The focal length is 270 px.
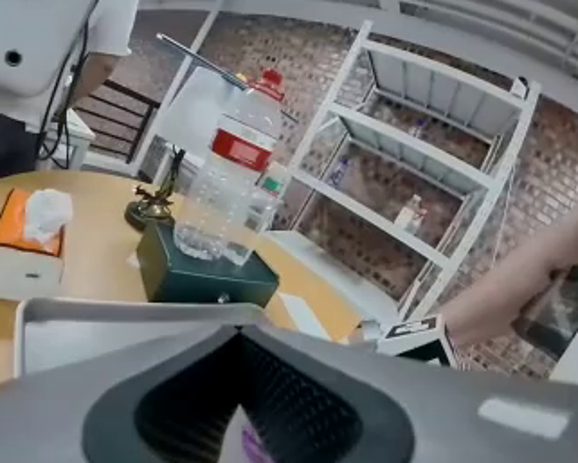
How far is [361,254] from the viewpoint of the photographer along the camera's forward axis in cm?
198.2

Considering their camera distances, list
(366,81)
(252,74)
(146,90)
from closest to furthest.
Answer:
(366,81), (252,74), (146,90)

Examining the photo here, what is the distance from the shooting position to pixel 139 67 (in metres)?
3.00

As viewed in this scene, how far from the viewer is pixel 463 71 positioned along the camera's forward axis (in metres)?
1.66

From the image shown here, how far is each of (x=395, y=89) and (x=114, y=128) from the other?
2.93 metres

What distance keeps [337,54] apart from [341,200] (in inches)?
59.26

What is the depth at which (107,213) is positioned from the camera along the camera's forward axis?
513mm

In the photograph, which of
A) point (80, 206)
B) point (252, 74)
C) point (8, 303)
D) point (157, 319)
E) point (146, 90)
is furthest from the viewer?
point (146, 90)

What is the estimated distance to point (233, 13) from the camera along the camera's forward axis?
255.1 cm

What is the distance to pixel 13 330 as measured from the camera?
0.20m

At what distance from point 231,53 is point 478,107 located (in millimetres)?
2437

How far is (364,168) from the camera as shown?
195.3 centimetres

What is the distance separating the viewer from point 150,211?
0.57 metres

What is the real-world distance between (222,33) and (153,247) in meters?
3.26

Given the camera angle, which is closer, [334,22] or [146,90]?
[334,22]

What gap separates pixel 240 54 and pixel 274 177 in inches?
106.90

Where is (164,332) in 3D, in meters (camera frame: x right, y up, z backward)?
(-0.161, -0.141, -0.334)

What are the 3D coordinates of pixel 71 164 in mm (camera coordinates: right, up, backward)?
(-947, 276, -927)

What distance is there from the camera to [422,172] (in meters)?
1.76

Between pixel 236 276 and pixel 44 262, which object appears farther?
pixel 236 276

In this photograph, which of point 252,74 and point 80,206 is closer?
point 80,206

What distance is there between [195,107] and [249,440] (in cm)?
54.6

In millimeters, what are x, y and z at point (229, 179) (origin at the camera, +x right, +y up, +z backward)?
(-90, 80, -404)
